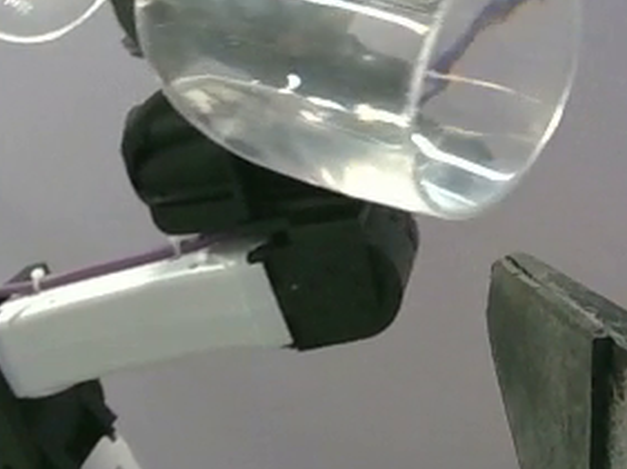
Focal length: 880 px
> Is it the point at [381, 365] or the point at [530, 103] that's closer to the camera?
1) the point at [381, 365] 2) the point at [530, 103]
2
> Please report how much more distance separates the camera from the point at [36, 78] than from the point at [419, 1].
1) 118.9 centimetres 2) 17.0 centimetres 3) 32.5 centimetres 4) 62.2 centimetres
4
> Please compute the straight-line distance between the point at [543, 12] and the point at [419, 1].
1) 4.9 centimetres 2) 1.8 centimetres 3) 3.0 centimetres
3
